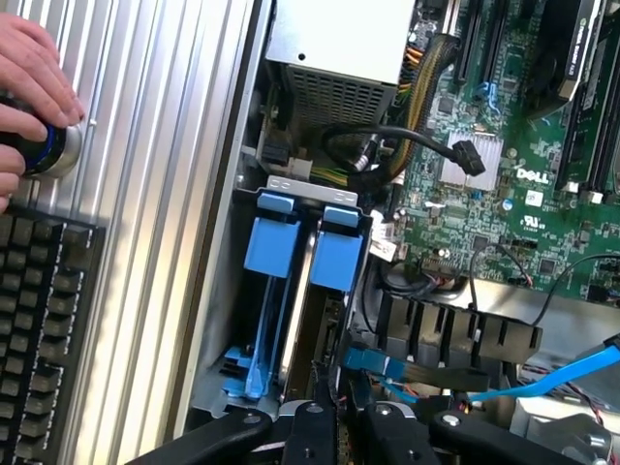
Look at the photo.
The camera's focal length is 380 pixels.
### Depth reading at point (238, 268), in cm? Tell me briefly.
Roughly 23.5 centimeters from the viewpoint.

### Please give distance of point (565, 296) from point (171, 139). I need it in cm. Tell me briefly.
~37.1 centimeters

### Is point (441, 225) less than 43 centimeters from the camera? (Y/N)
Y

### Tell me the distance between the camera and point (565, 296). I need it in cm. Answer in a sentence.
Point (565, 296) sits about 31.8 centimeters away.

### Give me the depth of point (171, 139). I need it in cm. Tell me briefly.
Around 35.0 centimeters.

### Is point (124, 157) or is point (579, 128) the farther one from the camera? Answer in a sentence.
Point (124, 157) is the more distant one.

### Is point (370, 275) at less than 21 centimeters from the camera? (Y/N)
N

